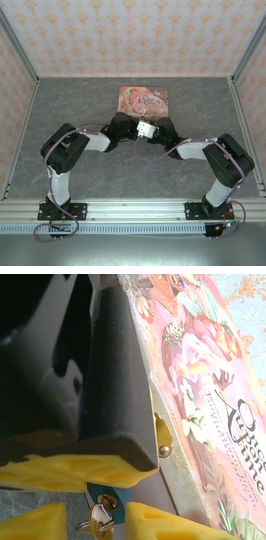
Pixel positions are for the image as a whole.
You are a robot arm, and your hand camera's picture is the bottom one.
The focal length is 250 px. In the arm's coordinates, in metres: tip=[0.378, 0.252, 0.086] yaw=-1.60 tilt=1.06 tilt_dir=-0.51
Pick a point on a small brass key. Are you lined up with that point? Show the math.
Small brass key: at (100, 524)
Spot straight below the gripper: (97, 514)
Error right in the image ≈ 0.000 m
Error up in the image ≈ -0.003 m
Image right, in the arm's axes = (cos(yaw), sin(yaw)) = (cos(-1.60), sin(-1.60)) = (-0.029, -1.000)
Image up, in the arm's axes = (-sin(yaw), cos(yaw)) = (1.000, -0.029)
Move = error right × image right + error up × image up = 0.000 × (-0.029, -1.000) + (-0.003) × (1.000, -0.029) = (-0.003, 0.000) m
Goal = tip + move = (0.378, 0.252) + (-0.003, 0.000) = (0.375, 0.252) m
Length of the move = √((-0.003)² + 0.000²) = 0.003 m
Lined up (within 0.02 m)? 0.003 < 0.02, so yes
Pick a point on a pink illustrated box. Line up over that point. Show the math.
Pink illustrated box: at (209, 390)
Spot straight below the gripper: (97, 514)
Error right in the image ≈ 0.076 m
Error up in the image ≈ 0.075 m
Image right, in the arm's axes = (cos(yaw), sin(yaw)) = (cos(-1.60), sin(-1.60)) = (-0.029, -1.000)
Image up, in the arm's axes = (-sin(yaw), cos(yaw)) = (1.000, -0.029)
Move = error right × image right + error up × image up = 0.076 × (-0.029, -1.000) + 0.075 × (1.000, -0.029) = (0.073, -0.078) m
Goal = tip + move = (0.378, 0.252) + (0.073, -0.078) = (0.451, 0.174) m
Length of the move = √(0.073² + (-0.078)²) = 0.107 m
Already lined up (within 0.02 m)? 0.107 ≥ 0.02, so no
